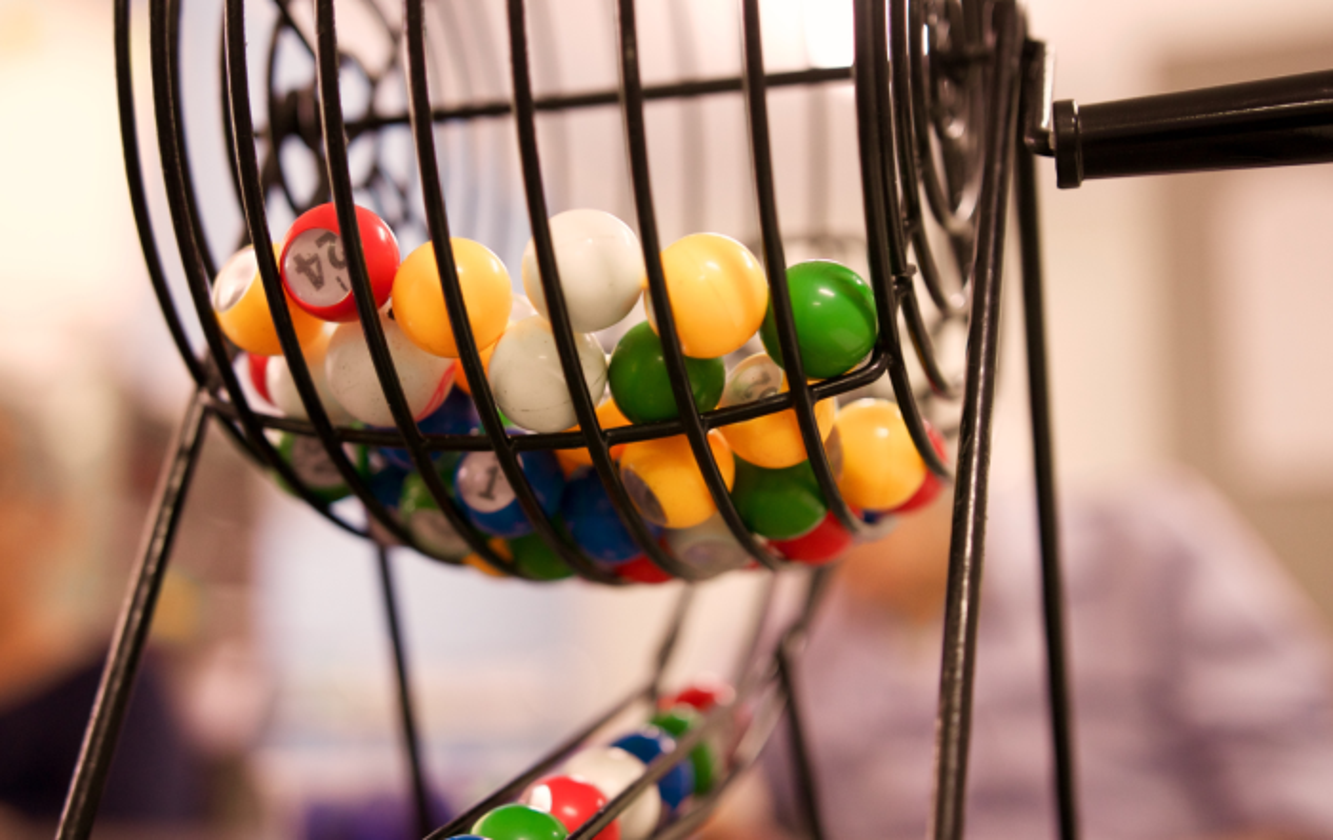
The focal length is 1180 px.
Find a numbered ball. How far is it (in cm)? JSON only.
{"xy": [366, 381], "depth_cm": 22.4}
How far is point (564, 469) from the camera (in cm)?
24.8
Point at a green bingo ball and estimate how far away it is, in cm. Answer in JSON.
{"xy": [825, 319], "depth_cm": 21.2}
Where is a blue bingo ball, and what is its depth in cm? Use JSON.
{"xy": [499, 494], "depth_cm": 23.2}
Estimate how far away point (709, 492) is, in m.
0.220
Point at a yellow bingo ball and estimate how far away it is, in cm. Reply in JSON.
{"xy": [431, 298], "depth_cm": 21.1}
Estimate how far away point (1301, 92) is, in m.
0.202
